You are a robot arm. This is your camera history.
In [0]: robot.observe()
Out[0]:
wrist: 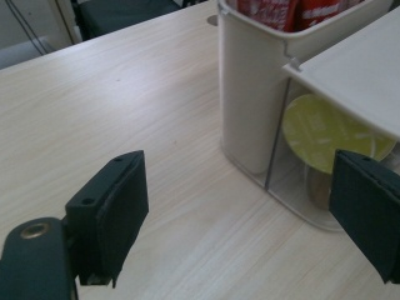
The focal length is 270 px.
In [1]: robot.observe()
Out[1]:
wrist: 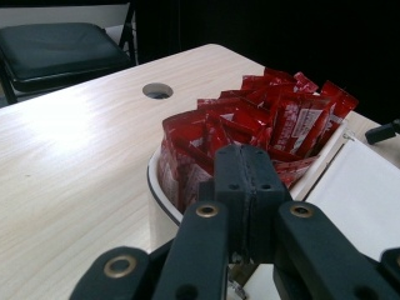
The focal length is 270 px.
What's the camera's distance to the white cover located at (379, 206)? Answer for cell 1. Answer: approximately 17.2 cm
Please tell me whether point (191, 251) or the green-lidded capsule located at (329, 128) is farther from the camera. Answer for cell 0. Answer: point (191, 251)
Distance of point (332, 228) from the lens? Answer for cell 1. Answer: approximately 6.3 cm
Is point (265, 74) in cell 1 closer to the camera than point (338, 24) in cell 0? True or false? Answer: false
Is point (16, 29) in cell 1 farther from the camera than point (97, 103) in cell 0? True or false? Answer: true
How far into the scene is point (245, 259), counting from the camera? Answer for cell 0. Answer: approximately 19.7 cm
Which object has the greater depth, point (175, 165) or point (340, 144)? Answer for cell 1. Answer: point (340, 144)
